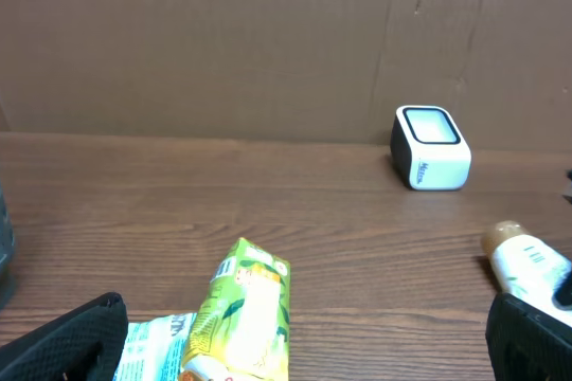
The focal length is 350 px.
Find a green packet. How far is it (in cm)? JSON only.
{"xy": [237, 349], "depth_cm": 22.1}
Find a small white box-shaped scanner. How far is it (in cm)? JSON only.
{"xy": [428, 144], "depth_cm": 48.3}
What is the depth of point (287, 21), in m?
0.537
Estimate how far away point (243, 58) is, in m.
0.563
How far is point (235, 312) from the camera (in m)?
0.238
